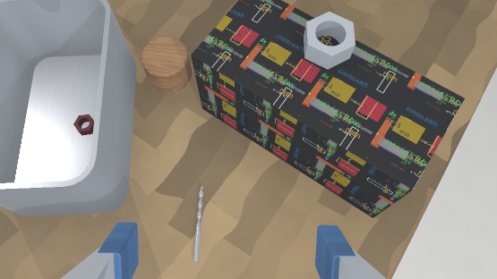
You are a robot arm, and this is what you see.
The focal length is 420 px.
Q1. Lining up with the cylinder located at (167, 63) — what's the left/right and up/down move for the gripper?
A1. Left: 5.4 cm, then up: 6.9 cm

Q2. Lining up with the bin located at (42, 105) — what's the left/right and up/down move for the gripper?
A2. Left: 17.3 cm, then up: 3.1 cm

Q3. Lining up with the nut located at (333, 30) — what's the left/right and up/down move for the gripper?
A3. Right: 7.5 cm, then up: 9.4 cm

